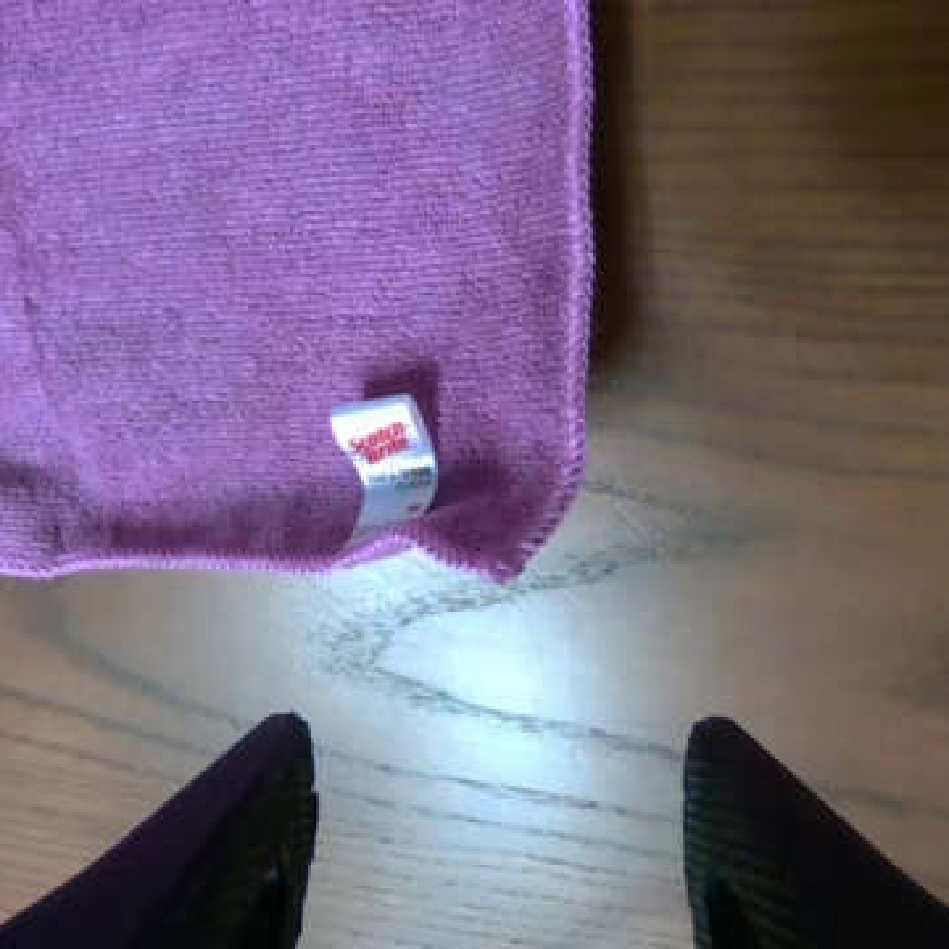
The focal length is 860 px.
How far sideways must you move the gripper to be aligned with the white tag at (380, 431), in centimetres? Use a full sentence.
Centering the tool tip on the white tag at (380, 431) calls for a sideways translation of 2.5 centimetres to the left.
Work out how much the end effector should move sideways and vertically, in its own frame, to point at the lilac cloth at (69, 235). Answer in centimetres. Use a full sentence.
The in-plane displacement from the gripper axis to the lilac cloth at (69, 235) amounts to 10.2 centimetres to the left and 3.8 centimetres up.
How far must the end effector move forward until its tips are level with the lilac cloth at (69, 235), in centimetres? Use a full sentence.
The fingertips would draw even with the lilac cloth at (69, 235) after a forward move of 13.5 centimetres.
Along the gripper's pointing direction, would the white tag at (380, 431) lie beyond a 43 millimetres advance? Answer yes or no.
yes
